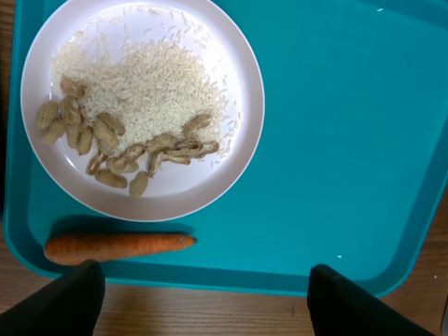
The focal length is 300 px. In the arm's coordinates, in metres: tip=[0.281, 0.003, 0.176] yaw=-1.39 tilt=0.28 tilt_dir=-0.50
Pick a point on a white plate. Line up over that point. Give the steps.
White plate: pixel (186, 187)
Going straight down, the gripper lands at: (170, 160)
Error right in the image ≈ 0.014 m
Error up in the image ≈ -0.027 m
Image right, in the arm's axes = (cos(yaw), sin(yaw)) = (cos(-1.39), sin(-1.39)) = (0.180, -0.984)
Image up, in the arm's axes = (-sin(yaw), cos(yaw)) = (0.984, 0.180)
Move = error right × image right + error up × image up = 0.014 × (0.180, -0.984) + (-0.027) × (0.984, 0.180) = (-0.024, -0.019) m
New position = tip + move = (0.281, 0.003) + (-0.024, -0.019) = (0.257, -0.016) m
Length of the move = √((-0.024)² + (-0.019)²) = 0.031 m
Lined up before the move (within 0.02 m)? 0.031 ≥ 0.02, so no
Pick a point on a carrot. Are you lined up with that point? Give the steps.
Carrot: pixel (70, 248)
Going straight down, the gripper lands at: (170, 160)
Error right in the image ≈ -0.085 m
Error up in the image ≈ -0.072 m
Image right, in the arm's axes = (cos(yaw), sin(yaw)) = (cos(-1.39), sin(-1.39)) = (0.180, -0.984)
Image up, in the arm's axes = (-sin(yaw), cos(yaw)) = (0.984, 0.180)
Move = error right × image right + error up × image up = -0.085 × (0.180, -0.984) + (-0.072) × (0.984, 0.180) = (-0.086, 0.071) m
New position = tip + move = (0.281, 0.003) + (-0.086, 0.071) = (0.195, 0.074) m
Length of the move = √((-0.086)² + 0.071²) = 0.112 m
Lined up (within 0.02 m)? 0.112 ≥ 0.02, so no
